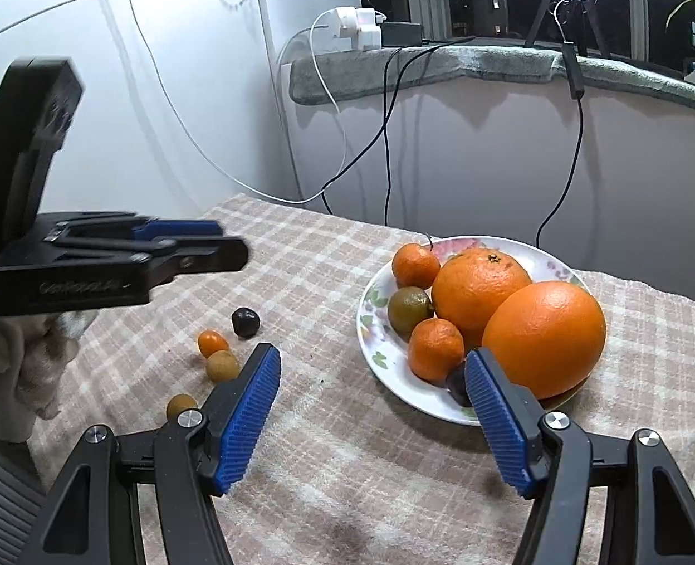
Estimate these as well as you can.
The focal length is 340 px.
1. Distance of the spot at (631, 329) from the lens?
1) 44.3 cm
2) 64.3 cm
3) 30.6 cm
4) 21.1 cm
4) 21.1 cm
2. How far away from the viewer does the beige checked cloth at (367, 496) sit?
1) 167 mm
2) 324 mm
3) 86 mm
1) 167 mm
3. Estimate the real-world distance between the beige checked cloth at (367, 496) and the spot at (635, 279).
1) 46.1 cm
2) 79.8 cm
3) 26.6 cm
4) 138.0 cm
1) 46.1 cm
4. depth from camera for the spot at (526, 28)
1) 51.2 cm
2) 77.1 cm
2) 77.1 cm
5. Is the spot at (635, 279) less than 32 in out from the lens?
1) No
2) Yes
2) Yes
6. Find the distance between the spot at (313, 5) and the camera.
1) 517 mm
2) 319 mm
1) 517 mm
